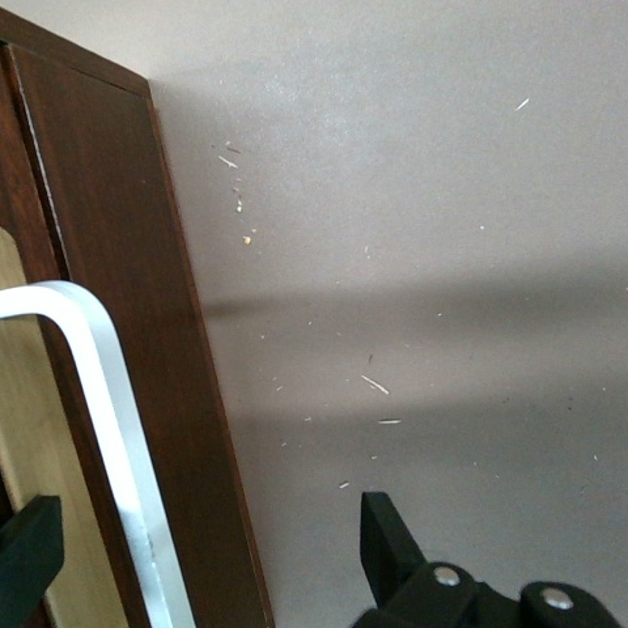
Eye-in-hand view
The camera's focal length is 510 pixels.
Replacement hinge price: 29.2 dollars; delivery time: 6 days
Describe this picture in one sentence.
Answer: A curved silvery-white handle stands in front of a dark brown wooden panel, beside a plain grey surface scattered with small pale bits of debris, with black gripper parts at the bottom.
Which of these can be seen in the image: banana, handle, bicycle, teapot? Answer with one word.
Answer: Handle
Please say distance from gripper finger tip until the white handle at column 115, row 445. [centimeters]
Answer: 4.8 cm
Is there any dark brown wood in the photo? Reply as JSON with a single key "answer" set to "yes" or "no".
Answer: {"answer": "yes"}
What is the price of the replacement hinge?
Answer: 29.2 dollars
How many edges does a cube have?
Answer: A cube has 12 edges.
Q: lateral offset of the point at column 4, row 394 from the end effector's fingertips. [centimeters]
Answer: left 5.5 cm
